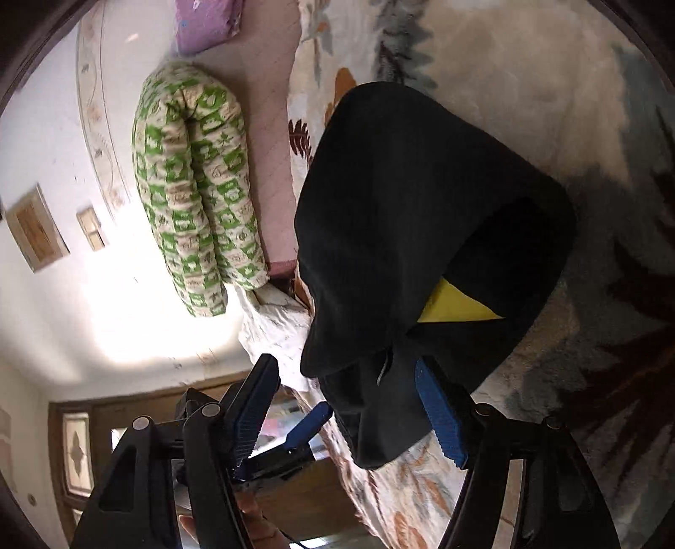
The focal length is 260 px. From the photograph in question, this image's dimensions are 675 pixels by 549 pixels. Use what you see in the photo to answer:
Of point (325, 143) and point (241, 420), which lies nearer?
point (241, 420)

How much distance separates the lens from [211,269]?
451 millimetres

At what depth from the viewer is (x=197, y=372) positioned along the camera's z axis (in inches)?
52.16

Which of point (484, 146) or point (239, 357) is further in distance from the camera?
point (239, 357)

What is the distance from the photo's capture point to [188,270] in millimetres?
421

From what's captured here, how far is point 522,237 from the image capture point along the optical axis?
0.070m

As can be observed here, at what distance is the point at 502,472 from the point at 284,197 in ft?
1.697

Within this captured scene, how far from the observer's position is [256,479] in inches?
7.70

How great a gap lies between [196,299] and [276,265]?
0.687 ft

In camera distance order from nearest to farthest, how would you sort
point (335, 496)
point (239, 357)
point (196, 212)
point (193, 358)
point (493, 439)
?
point (493, 439) < point (196, 212) < point (335, 496) < point (193, 358) < point (239, 357)

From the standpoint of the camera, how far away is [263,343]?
0.684m

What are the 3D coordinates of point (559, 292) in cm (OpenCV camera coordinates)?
(7.5, 0.1, 6.8)

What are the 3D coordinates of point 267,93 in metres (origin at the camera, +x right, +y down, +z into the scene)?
(-0.124, -0.321, 0.319)

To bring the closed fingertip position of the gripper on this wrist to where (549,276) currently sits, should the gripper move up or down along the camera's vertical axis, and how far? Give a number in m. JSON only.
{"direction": "up", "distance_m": 0.041}

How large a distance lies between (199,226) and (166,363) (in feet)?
4.195

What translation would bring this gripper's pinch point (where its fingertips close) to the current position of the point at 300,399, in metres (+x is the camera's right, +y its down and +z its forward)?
(-0.173, 0.389, 0.813)

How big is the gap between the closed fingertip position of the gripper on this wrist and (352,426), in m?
0.202

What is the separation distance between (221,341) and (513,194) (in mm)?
1434

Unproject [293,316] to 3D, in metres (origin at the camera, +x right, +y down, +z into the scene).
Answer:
(-0.119, 0.060, 0.604)

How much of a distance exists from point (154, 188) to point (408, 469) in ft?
1.651

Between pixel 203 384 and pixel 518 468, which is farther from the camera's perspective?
pixel 203 384

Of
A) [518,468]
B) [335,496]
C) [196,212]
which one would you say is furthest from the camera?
[335,496]

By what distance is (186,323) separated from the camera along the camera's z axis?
1.079 metres

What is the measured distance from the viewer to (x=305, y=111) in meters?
0.312

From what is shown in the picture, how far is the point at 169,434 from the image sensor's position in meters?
0.061

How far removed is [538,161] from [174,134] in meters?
0.389

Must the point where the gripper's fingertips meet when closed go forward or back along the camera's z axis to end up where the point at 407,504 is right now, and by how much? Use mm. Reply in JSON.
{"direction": "forward", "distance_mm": 109}
